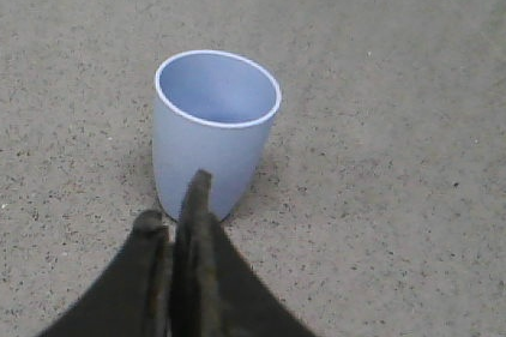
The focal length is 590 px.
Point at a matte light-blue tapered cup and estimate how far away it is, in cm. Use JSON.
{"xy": [218, 101], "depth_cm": 41.1}
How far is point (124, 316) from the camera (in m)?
0.079
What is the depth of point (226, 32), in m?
0.618
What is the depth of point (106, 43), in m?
0.574
